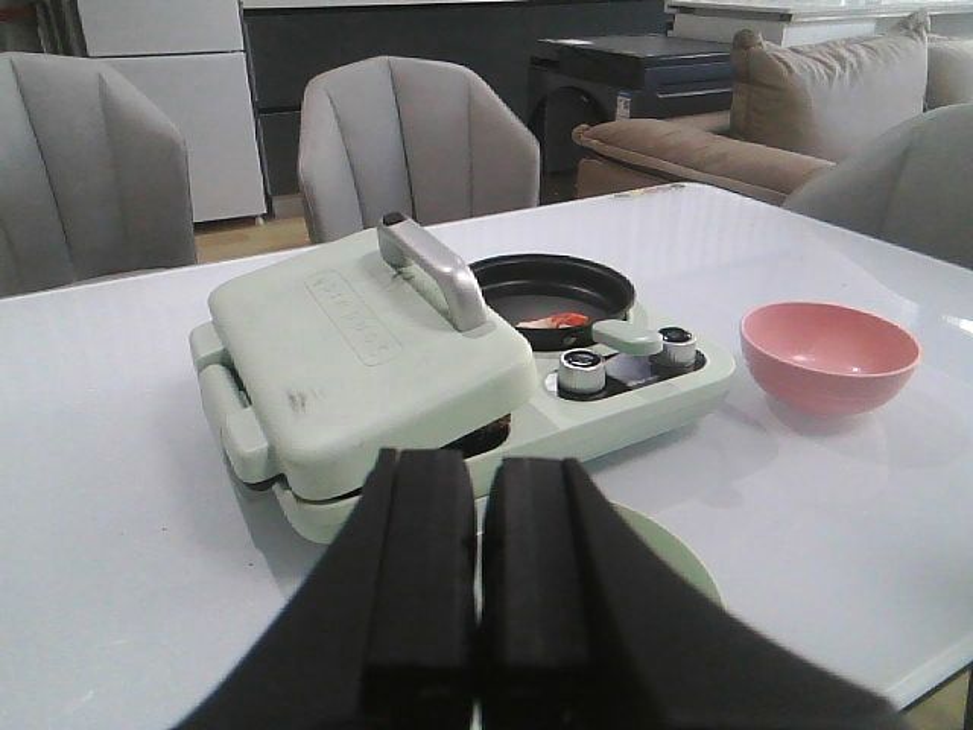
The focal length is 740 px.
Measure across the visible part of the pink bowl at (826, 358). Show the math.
Actual size: about 12.7 cm
Opposite edges: (745, 358), (919, 358)
Apparent size = 919 - 745 = 174 px
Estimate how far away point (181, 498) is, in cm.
51.9
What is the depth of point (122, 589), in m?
0.446
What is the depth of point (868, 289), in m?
0.837
